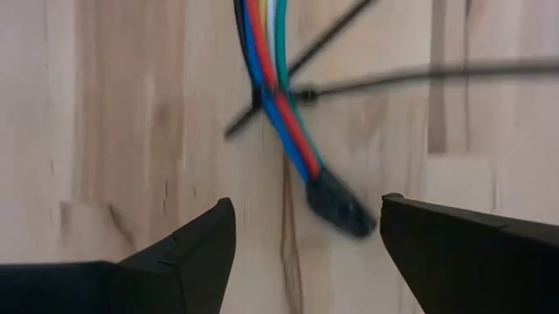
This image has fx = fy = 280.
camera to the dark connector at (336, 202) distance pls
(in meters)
roughly 0.135 meters
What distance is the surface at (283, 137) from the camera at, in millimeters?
roughly 136 millimeters
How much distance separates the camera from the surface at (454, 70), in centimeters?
roughly 13.8 centimeters
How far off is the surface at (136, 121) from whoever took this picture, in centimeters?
roughly 13.5 centimeters
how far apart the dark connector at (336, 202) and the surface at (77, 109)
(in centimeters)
roughly 13.2 centimeters
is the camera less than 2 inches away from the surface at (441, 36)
nope
